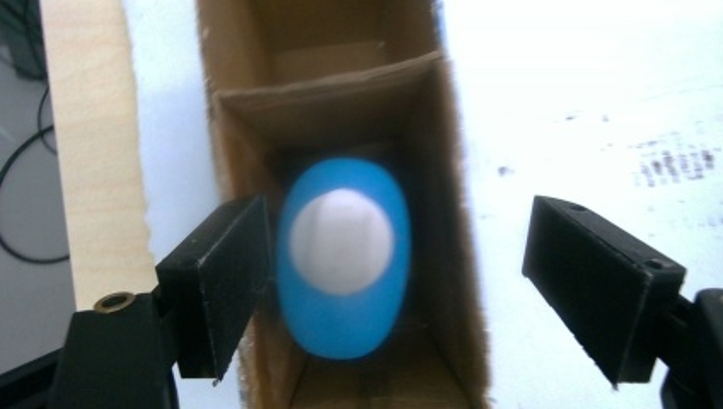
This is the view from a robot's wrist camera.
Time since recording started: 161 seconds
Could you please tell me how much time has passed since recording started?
161 seconds have passed since recording started.
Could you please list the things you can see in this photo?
I can see a rounded object with a pale circle on top in a cardboard compartment, black gripper fingers, a tabletop and a dark cable.
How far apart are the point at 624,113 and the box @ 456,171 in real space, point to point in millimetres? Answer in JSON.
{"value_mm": 263}
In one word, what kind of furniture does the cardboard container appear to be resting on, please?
Table
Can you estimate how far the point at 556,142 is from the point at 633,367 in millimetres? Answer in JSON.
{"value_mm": 285}
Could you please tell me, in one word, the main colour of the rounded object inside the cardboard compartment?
Blue
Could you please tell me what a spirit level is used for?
A spirit level is used to check whether a surface is perfectly horizontal or vertical.
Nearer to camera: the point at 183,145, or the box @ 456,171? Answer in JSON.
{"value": "box @ 456,171"}
